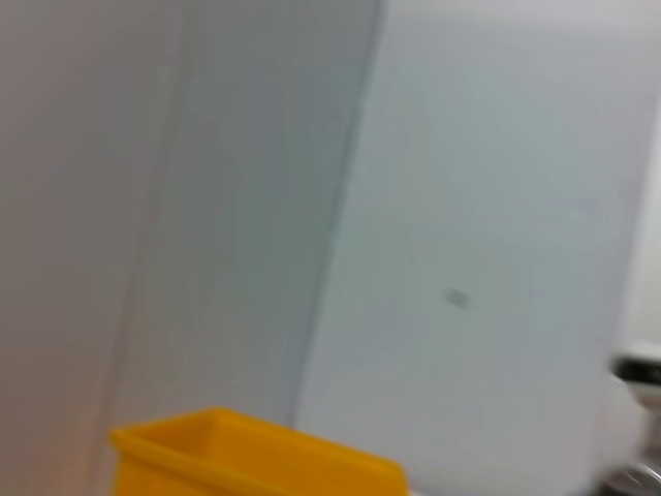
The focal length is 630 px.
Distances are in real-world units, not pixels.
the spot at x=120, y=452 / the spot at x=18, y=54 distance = 28 centimeters
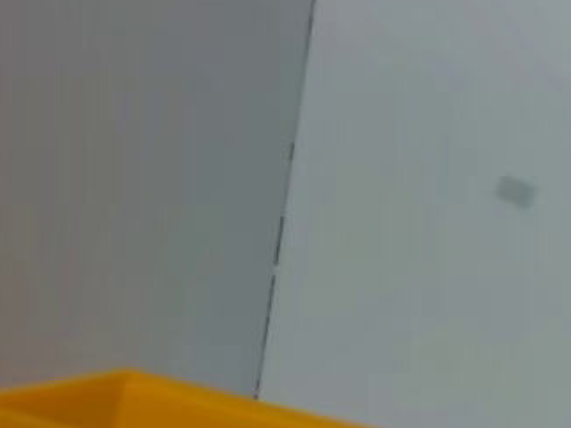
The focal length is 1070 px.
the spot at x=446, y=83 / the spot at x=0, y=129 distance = 43 centimeters
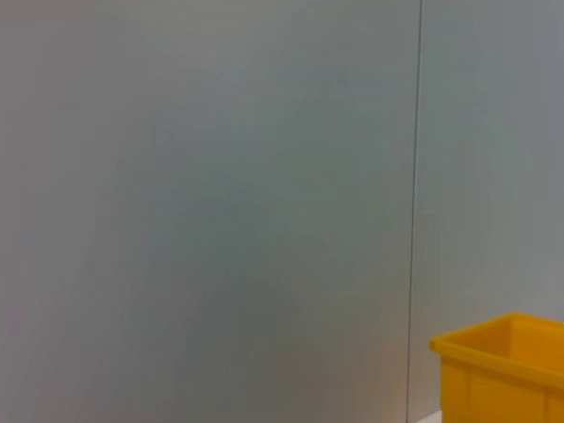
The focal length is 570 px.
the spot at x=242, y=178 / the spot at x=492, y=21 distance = 40 centimeters
